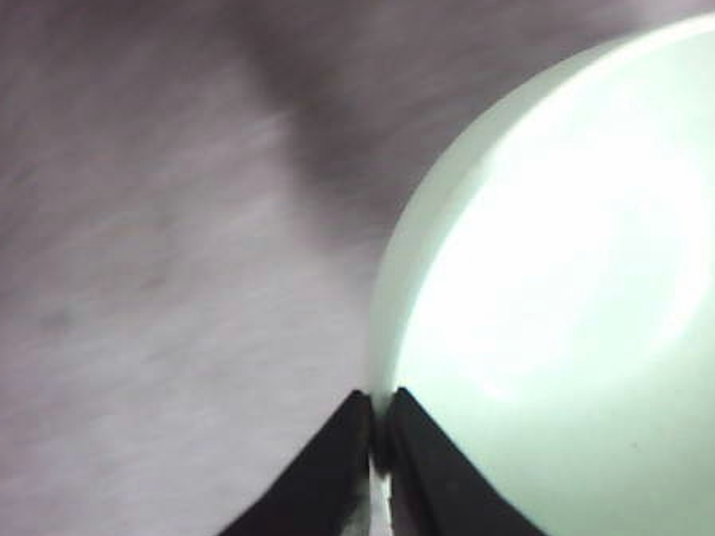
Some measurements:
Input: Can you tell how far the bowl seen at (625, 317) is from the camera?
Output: 19.6 centimetres.
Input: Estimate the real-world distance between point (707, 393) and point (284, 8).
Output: 16.5 centimetres.
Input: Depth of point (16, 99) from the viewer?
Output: 20.8 centimetres.
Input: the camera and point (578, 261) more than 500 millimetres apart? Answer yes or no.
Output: No.
